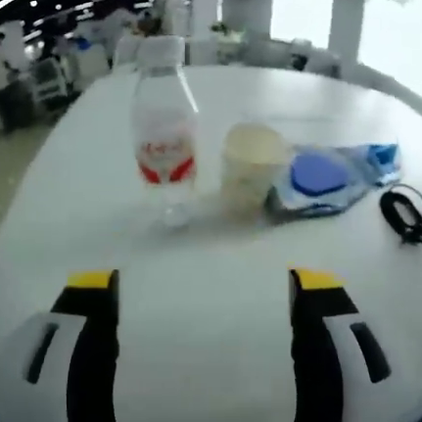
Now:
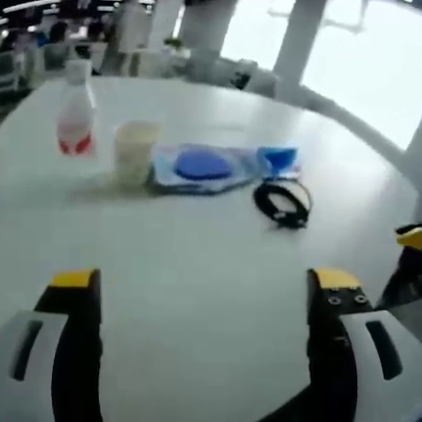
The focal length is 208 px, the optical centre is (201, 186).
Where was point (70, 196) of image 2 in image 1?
[162, 234]
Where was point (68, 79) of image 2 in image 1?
[142, 68]
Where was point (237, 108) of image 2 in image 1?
[316, 93]
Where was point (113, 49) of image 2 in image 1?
hidden
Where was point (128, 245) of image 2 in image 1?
[260, 303]
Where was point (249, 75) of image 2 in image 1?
[306, 56]
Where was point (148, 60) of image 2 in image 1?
[198, 49]
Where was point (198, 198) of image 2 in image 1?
[325, 220]
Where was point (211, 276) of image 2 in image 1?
hidden
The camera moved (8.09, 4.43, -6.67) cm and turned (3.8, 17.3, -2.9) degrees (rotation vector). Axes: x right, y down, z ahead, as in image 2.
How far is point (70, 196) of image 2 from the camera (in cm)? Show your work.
Same point in image 1: (162, 234)
Lens distortion: too large to triangulate
Estimated depth ≈ 24.6 cm
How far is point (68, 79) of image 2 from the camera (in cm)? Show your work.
Same point in image 1: (142, 68)
Lens distortion: too large to triangulate
Estimated depth ≈ 18.0 cm
